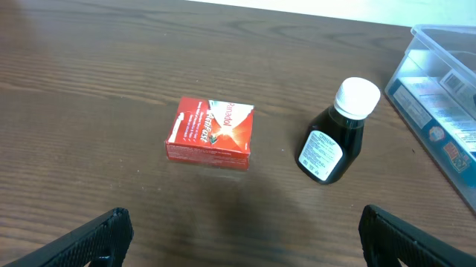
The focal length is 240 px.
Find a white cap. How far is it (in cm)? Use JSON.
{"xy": [358, 96], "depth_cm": 18.3}
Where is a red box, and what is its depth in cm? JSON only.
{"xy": [209, 139], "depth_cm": 24.3}
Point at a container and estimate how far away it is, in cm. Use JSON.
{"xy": [430, 90], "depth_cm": 29.7}
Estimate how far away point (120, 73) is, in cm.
35.0
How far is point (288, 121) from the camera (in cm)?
31.3
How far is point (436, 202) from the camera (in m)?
0.25
